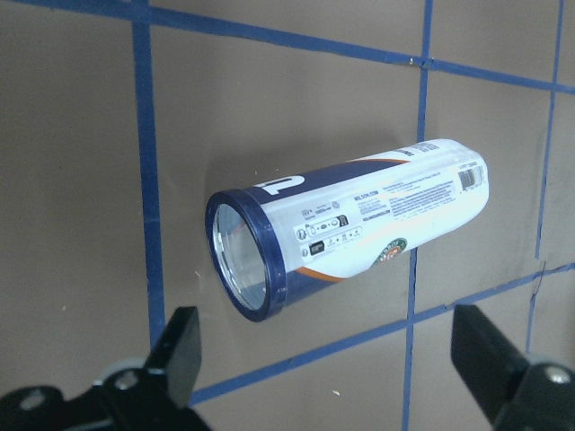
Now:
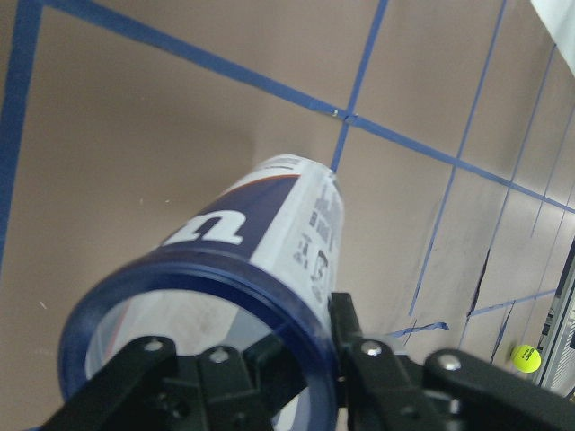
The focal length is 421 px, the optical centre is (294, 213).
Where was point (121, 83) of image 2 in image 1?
[220, 75]
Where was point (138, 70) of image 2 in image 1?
[231, 61]
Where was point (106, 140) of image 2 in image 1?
[217, 127]
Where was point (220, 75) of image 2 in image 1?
[298, 50]
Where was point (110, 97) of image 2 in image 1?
[213, 89]
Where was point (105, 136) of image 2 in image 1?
[216, 123]
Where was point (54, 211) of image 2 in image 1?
[190, 194]
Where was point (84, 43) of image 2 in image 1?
[186, 48]
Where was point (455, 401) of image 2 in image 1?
on the gripper
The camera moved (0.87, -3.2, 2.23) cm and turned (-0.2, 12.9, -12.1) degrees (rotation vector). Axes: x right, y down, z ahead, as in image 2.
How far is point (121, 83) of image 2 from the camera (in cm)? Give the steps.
Same point in image 1: (220, 75)
Lens distortion: small
Corrected for the turn = (220, 75) rotated by (0.2, -12.9, 12.1) degrees = (151, 41)
Shift in y = 41 - 83 = -42 px
Pixels from centre = 41 - 213 = -172 px
Depth = (focal length × move down - pixels from centre × move ahead) / shift = (421 × (-3.2) - (-172) × 2.23) / (-42) = (-1347.2 - (-383.56)) / (-42) = -963.64 / (-42) = 22.9 cm
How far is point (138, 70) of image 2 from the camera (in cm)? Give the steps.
Same point in image 1: (231, 61)
Lens distortion: small
Corrected for the turn = (231, 61) rotated by (0.2, -12.9, 12.1) degrees = (166, 31)
Shift in y = 31 - 70 = -39 px
Pixels from centre = 31 - 213 = -182 px
Depth = (focal length × move down - pixels from centre × move ahead) / shift = (421 × (-3.2) - (-182) × 2.23) / (-39) = (-1347.2 - (-405.86)) / (-39) = -941.34 / (-39) = 24.1 cm
